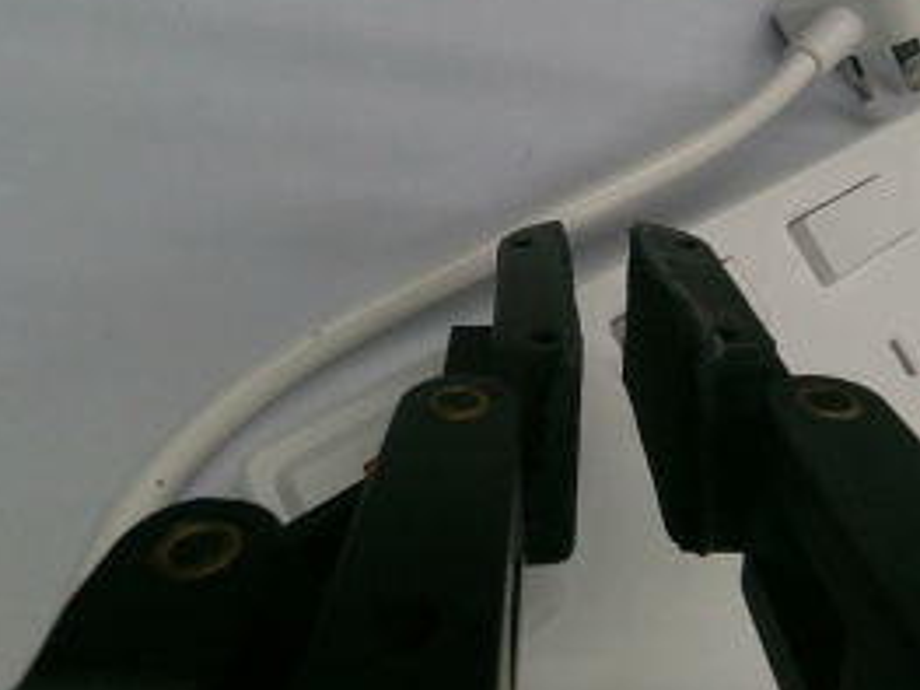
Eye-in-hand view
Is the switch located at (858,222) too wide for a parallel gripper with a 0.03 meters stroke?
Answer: no
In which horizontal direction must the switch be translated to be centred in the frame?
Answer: left
